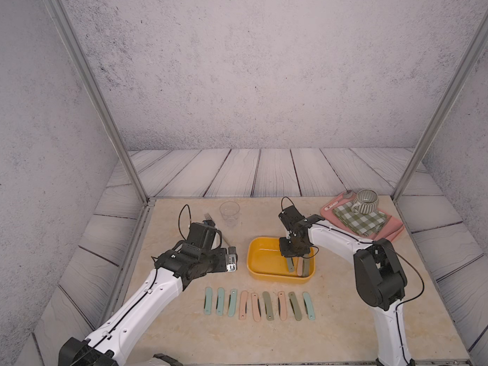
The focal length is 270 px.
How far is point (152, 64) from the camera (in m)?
0.842
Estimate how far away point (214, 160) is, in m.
1.117
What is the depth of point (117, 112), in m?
0.957
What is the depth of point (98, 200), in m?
0.926
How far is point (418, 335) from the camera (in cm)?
84.0
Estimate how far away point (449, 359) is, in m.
0.808
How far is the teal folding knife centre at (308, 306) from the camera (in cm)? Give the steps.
Endpoints: (304, 292), (312, 320)
True size ≈ 9.4 cm
Apparent size = √((312 − 304)² + (320 − 292)²) = 29 px
Depth = focal length × true size ÷ apparent size = 270 × 9.4 ÷ 29 = 87.5 cm
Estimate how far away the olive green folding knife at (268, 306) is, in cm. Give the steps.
Endpoints: (265, 290), (271, 321)
True size ≈ 10.3 cm
Apparent size = √((271 − 265)² + (321 − 290)²) = 32 px
Depth = focal length × true size ÷ apparent size = 270 × 10.3 ÷ 32 = 86.9 cm
